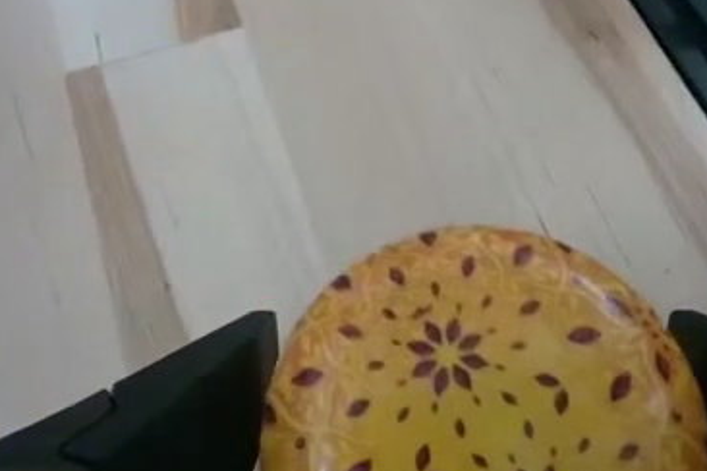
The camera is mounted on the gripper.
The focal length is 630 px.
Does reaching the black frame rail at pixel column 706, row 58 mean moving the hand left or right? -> Right.
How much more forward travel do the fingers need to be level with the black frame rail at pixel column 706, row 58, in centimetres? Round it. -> 7 centimetres.
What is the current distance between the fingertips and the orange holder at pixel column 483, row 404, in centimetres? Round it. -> 3 centimetres.
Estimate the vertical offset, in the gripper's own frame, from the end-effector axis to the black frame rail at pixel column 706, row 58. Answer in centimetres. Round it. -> Up by 4 centimetres.
